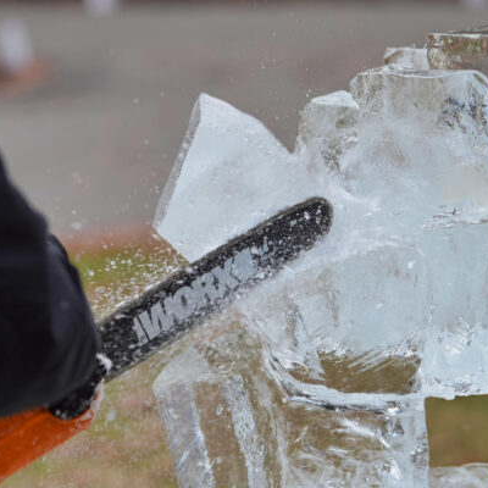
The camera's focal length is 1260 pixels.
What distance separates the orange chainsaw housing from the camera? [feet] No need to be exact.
about 5 ft

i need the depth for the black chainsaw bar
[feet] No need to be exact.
about 6 ft

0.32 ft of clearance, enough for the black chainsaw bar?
yes

